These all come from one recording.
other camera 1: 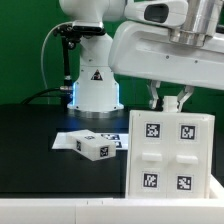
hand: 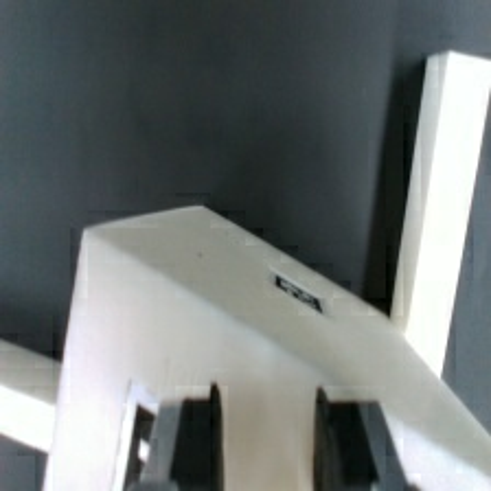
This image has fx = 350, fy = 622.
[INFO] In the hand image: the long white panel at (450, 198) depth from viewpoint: 17.2 centimeters.
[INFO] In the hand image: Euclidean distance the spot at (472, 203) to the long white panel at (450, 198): 3.9 centimeters.
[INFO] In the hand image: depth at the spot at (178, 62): 21.1 centimeters.
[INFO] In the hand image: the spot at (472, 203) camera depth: 19.8 centimeters.
